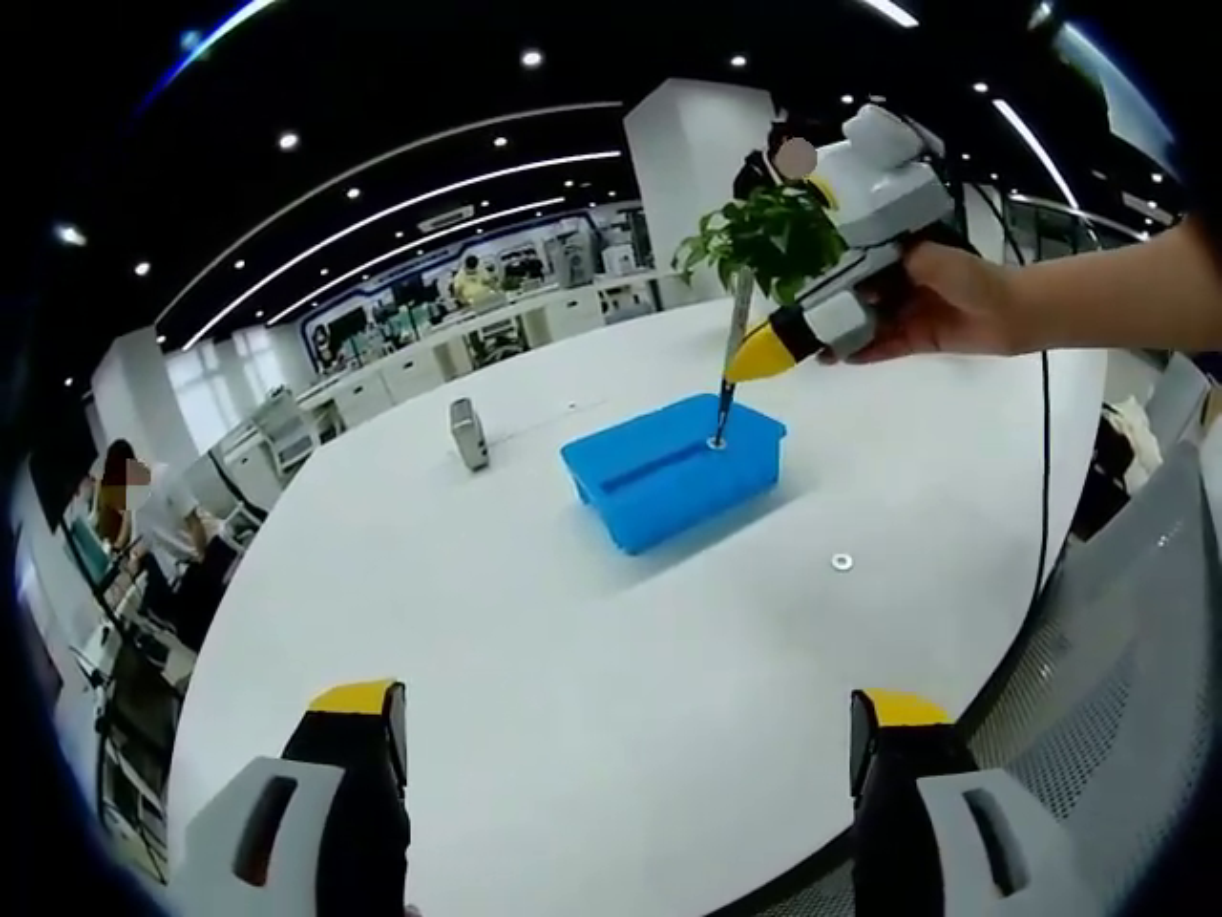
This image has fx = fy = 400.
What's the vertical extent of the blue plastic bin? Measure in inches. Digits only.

2.0

